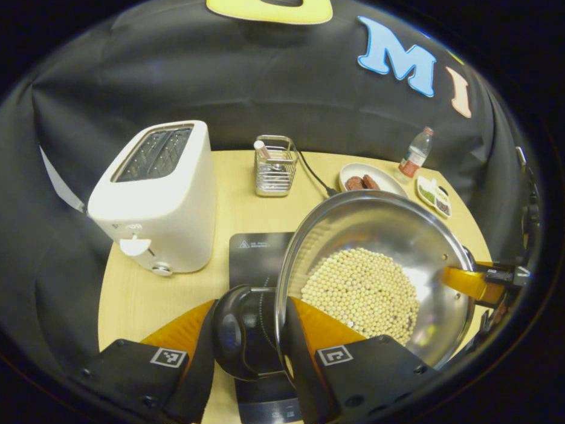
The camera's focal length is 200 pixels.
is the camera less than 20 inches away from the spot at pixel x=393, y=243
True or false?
true
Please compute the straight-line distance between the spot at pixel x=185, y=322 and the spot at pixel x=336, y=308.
5.8 inches
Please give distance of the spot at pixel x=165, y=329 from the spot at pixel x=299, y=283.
5.1 inches
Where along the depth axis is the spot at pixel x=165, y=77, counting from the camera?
10.5 inches
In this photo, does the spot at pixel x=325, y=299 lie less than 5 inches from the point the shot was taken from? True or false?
false
